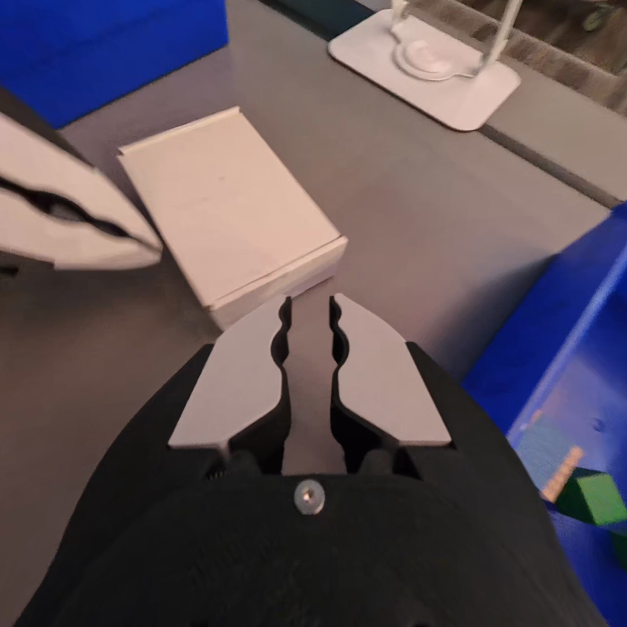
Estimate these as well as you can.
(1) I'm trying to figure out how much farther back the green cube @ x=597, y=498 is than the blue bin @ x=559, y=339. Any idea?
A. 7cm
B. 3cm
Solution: B.
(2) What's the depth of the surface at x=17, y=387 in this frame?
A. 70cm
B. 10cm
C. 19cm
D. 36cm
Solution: C.
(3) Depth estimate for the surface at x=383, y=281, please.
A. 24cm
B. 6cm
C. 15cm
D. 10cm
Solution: A.
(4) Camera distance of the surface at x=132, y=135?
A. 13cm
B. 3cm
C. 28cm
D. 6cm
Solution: C.
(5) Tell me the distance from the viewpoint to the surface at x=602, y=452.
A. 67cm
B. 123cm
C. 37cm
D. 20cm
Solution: D.
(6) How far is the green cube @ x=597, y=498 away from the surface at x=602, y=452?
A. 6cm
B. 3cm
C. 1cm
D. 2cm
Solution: A.
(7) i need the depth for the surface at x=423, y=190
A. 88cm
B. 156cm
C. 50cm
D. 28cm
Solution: D.
